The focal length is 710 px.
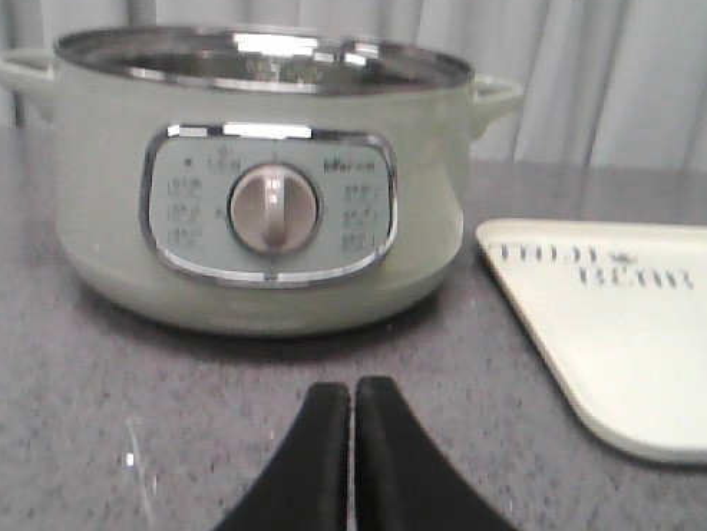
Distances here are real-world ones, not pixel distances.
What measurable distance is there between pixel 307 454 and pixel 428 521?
0.066 ft

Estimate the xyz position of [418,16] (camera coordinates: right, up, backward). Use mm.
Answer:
(67, 259, -734)

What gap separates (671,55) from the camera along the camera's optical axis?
2.436 ft

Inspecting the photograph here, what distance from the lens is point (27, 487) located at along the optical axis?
272 mm

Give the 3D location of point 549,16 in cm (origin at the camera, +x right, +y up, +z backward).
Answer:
(20.0, 25.4, -72.4)

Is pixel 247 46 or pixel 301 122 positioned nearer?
pixel 301 122

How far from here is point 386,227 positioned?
34.3 cm

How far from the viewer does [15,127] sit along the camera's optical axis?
0.761m

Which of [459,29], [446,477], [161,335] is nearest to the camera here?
[446,477]

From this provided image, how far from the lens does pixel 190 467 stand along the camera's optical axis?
0.289m

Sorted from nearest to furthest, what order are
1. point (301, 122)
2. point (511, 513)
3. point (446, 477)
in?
1. point (446, 477)
2. point (511, 513)
3. point (301, 122)

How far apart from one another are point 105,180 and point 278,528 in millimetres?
297

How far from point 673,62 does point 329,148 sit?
1.874 ft

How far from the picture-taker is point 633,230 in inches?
21.98

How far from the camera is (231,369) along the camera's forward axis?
0.356 meters

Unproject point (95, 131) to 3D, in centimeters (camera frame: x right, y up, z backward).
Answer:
(-12.3, 6.4, -33.7)

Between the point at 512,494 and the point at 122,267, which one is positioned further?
the point at 122,267

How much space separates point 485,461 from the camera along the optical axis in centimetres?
30.7

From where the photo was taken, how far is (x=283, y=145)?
1.026 ft

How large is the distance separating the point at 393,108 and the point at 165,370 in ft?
0.556

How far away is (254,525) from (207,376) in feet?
0.924

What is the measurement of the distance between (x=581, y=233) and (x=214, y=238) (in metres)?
0.332
